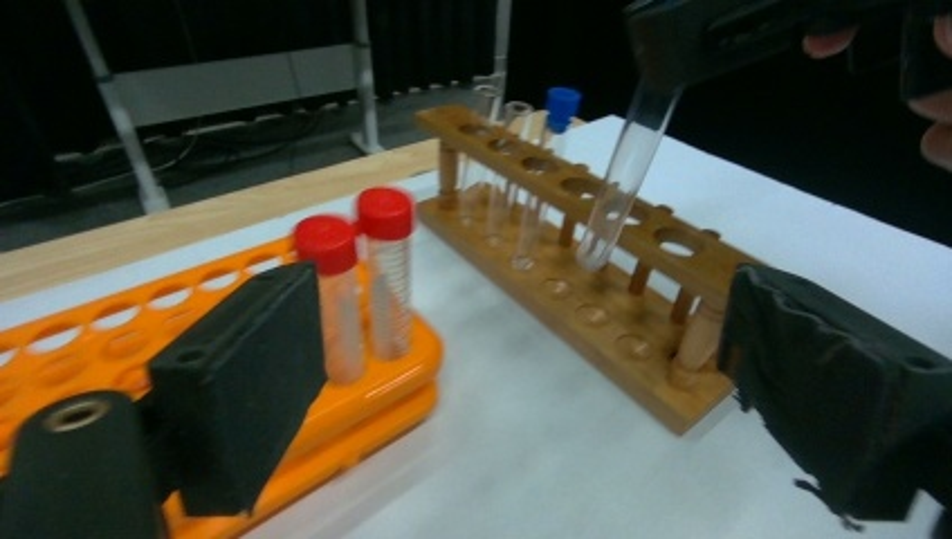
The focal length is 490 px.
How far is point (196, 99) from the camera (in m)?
1.47
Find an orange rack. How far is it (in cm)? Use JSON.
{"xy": [81, 351], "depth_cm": 20.2}
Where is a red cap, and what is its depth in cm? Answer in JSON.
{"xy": [326, 245], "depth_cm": 14.9}
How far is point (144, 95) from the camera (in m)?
1.38
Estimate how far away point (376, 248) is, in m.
0.17
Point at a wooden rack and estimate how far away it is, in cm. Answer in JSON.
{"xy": [645, 335], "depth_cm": 27.0}
